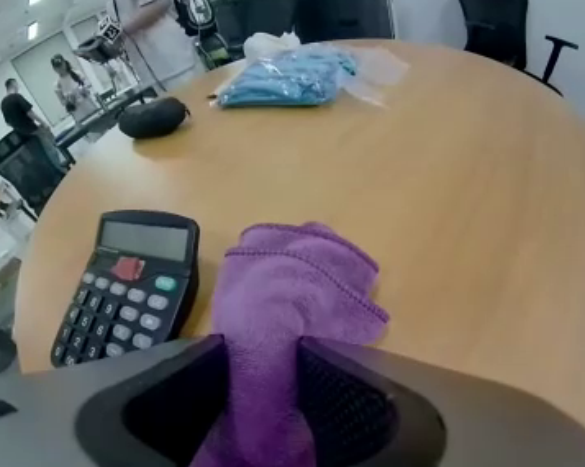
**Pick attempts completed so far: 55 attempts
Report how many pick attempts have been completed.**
55 attempts

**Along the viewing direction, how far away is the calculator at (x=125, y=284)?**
approx. 0.160 metres

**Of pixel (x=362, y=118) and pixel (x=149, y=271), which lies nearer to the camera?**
pixel (x=149, y=271)

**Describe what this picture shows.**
A gripper holds a purple cloth over a light wooden table with a black calculator, a dark rounded case and a blue item in clear plastic, while people and chairs are visible in the background.

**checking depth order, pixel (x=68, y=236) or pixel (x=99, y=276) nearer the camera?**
pixel (x=99, y=276)

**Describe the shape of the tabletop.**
The tabletop is rounded, with a curved edge.

